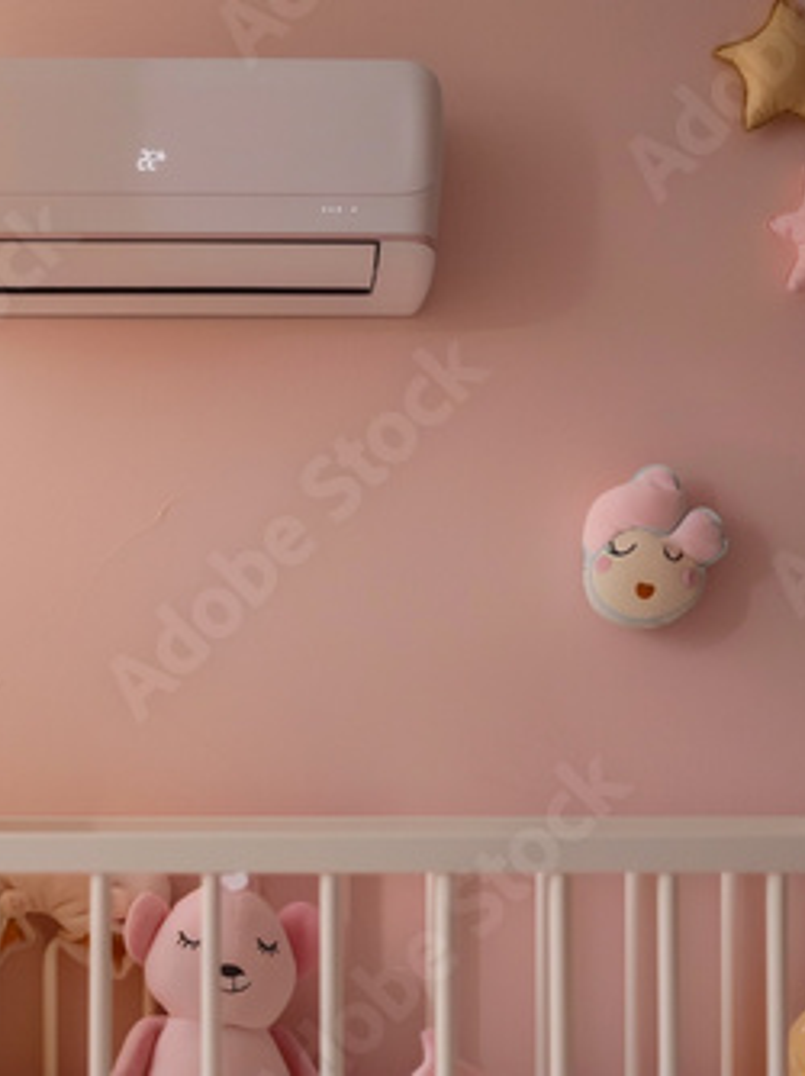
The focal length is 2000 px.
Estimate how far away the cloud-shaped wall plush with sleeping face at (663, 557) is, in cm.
253.9
